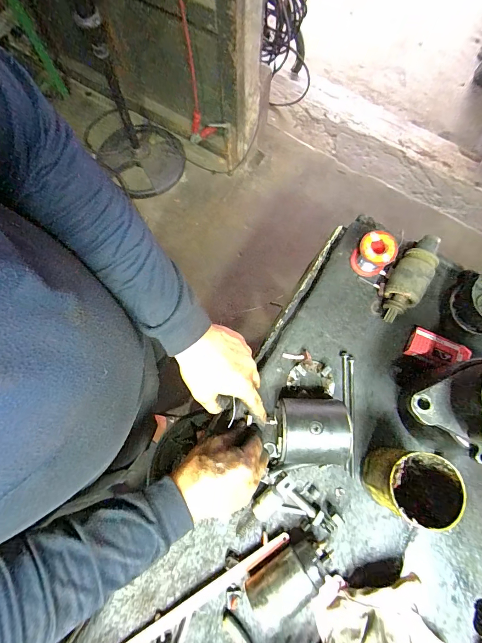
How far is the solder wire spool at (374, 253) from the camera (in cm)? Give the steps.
Edges: (388, 232), (360, 276)
Actual span ≈ 8.0 cm
Span in the image = √((388 − 360)² + (276 − 232)²) = 52 px
Focal length ≈ 310 px
Distance = focal length × actual span ÷ span in the image = 310 × 8.0 ÷ 52 = 47.7 cm
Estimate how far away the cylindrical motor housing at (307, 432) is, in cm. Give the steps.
Edges: (263, 432), (352, 432)
Actual span ≈ 12.0 cm
Span in the image = 352 − 263 = 89 px
Distance = focal length × actual span ÷ span in the image = 310 × 12.0 ÷ 89 = 41.8 cm
